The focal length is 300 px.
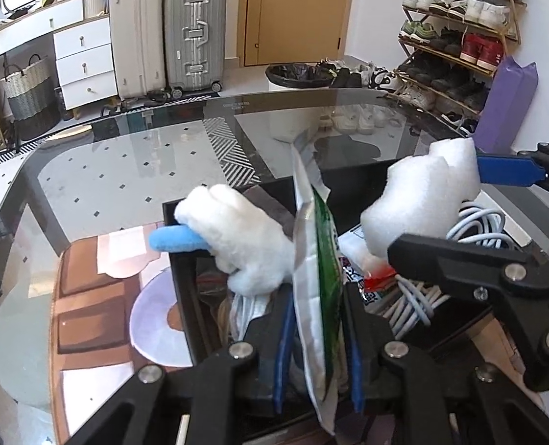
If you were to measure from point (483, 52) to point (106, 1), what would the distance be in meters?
1.928

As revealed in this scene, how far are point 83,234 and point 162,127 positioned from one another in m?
0.218

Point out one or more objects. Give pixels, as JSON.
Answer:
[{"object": "black rectangular storage box", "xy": [184, 281]}, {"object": "flat green-and-white plastic packet", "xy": [321, 281]}]

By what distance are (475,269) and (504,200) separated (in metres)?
0.301

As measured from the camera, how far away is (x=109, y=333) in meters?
0.170

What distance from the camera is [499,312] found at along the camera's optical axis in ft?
0.231

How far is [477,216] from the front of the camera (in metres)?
0.125

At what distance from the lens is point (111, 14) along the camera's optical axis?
112.6 cm

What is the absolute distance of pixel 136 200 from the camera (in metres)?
0.271

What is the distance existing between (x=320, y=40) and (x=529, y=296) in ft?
8.499

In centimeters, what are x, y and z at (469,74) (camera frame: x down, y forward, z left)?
(-81.2, 122.1, -102.5)

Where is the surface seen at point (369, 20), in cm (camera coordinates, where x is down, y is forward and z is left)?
(-157.5, 186.3, -68.4)

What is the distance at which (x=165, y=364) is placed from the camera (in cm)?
15.9

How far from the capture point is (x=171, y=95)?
62.66 inches

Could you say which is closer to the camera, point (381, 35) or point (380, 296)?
point (380, 296)

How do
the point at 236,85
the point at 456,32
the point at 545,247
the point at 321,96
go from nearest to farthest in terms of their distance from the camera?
the point at 545,247 < the point at 321,96 < the point at 456,32 < the point at 236,85

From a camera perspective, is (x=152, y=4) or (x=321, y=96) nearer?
(x=321, y=96)

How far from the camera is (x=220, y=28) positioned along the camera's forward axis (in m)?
1.406
